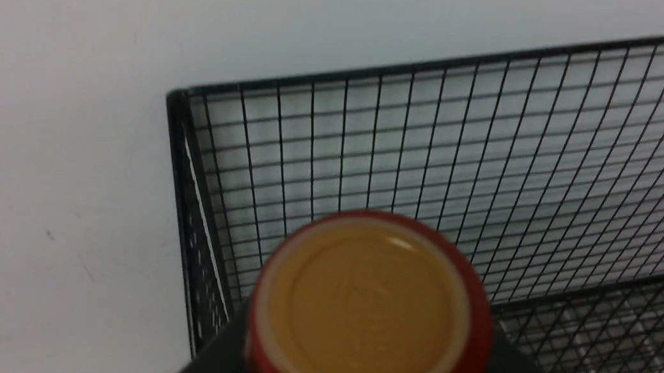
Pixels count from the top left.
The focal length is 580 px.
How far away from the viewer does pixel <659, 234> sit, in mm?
399

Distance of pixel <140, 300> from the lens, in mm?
311

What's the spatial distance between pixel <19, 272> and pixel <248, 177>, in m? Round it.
0.12

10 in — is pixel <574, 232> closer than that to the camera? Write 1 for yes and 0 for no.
0

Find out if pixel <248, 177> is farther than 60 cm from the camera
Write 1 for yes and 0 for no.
0

